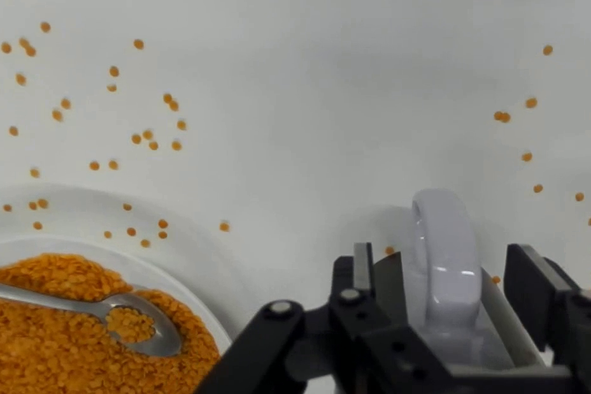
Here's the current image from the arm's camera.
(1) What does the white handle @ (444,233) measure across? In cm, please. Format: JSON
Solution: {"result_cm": 2.2}
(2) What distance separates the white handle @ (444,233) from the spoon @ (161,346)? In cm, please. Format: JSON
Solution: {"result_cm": 17.2}
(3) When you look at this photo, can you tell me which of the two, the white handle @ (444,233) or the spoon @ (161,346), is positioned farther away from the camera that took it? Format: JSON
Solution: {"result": "spoon"}
